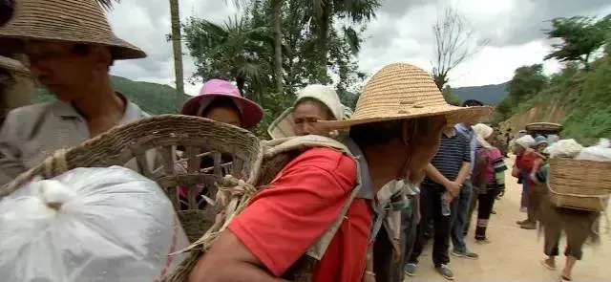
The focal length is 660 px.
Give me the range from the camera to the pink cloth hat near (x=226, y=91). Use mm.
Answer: Roughly 2477 millimetres.
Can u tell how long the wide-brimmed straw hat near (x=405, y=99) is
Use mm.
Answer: Maybe 474 millimetres.
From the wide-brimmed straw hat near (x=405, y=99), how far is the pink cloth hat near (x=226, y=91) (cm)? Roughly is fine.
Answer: ~88 centimetres
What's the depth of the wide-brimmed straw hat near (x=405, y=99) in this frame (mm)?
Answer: I'd estimate 1811 millimetres.
